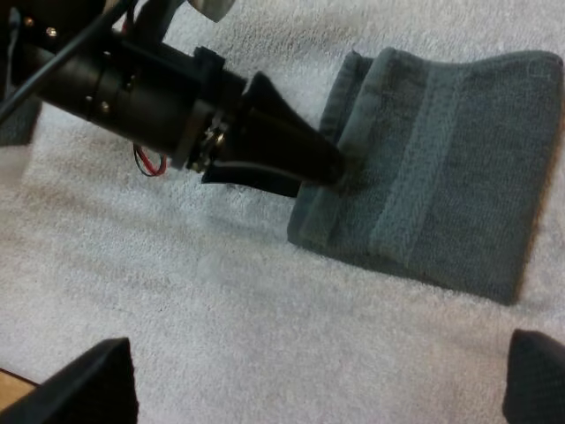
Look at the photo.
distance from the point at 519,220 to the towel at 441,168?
Around 0.057 meters, point to point.
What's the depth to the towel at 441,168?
That's 0.344 meters.
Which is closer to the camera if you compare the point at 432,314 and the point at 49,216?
Should be the point at 432,314.
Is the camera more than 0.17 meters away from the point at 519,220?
Yes.
